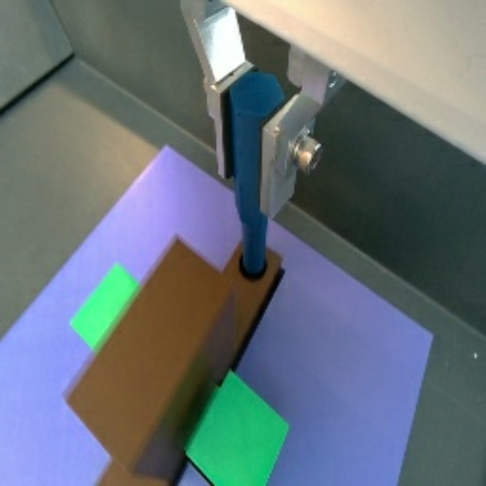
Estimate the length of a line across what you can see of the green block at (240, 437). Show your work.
Real size ≈ 3.0 cm
Endpoints: (203, 418), (275, 456)
Size in pixels = √((275 − 203)² + (456 − 418)²) = 81 px
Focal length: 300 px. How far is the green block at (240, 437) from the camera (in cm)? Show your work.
Distance from the camera = focal length × real size / size in pixels = 300 × 3.0 / 81 = 11.1 cm
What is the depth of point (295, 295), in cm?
20.1
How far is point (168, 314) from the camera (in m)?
0.111
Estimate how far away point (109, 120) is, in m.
0.344
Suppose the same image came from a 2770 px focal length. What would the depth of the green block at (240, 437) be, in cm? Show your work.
Distance from the camera = focal length × real size / size in pixels = 2770 × 3.0 / 81 = 102.6 cm
